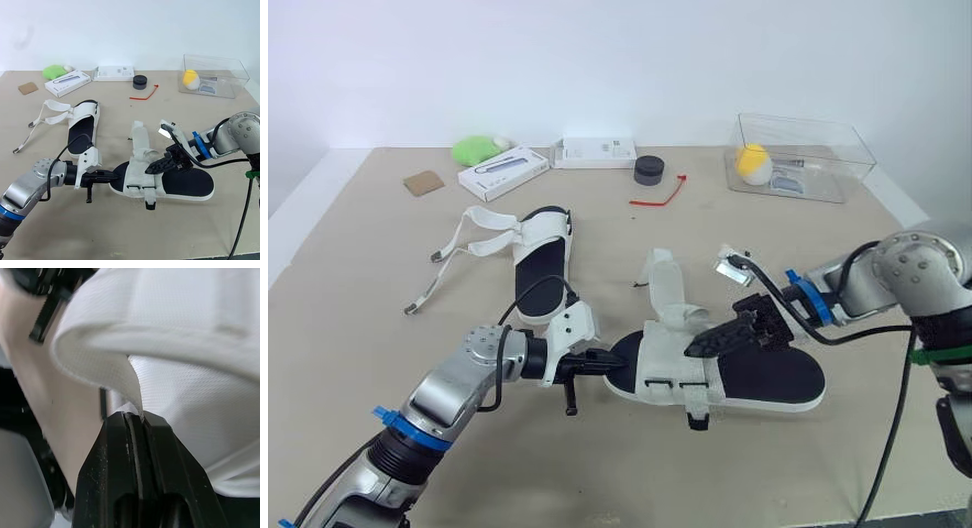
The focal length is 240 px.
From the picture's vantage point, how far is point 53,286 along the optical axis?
18.6cm

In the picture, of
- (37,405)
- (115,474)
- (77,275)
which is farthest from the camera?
(37,405)

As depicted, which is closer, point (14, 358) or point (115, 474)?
point (115, 474)

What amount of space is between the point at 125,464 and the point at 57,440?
0.784 feet

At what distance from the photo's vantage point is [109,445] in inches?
2.59

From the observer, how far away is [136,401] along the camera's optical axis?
3.00 inches

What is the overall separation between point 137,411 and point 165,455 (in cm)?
1.8

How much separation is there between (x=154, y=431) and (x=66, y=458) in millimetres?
224

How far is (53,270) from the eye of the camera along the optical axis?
0.580ft

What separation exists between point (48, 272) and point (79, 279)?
0.025m

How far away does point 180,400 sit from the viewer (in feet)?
0.375

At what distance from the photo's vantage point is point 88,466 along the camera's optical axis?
6.5 cm

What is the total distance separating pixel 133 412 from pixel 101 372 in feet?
0.055

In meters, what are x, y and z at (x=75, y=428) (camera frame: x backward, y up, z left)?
(-0.258, -0.033, 0.058)

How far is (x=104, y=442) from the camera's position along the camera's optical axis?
6.7cm

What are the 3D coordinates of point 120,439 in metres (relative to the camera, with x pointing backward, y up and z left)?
(-0.068, -0.011, 0.003)

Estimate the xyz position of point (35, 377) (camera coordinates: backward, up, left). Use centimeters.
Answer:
(-31.2, 2.6, 12.4)

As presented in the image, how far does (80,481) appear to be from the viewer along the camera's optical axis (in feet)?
0.201

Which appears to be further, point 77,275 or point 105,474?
point 77,275

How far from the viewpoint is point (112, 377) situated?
0.072 m

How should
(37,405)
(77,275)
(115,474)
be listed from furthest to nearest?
(37,405)
(77,275)
(115,474)
